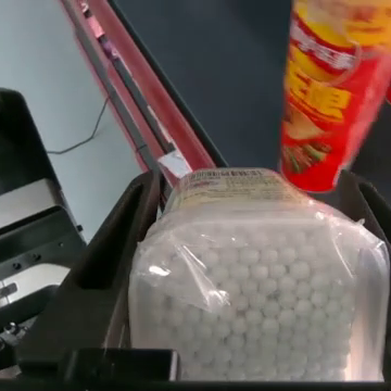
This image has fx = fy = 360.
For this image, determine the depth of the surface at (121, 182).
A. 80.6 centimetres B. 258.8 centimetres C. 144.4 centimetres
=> C
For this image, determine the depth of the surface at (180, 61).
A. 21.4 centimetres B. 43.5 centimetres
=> B
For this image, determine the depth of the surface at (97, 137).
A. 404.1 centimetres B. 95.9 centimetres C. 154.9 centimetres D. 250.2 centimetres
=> C
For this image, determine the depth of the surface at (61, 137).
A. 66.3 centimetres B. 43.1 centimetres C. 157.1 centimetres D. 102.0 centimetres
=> C
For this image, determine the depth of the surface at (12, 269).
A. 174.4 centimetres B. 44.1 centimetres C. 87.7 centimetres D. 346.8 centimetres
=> B
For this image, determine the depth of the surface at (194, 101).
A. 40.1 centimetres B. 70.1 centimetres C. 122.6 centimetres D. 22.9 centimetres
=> A
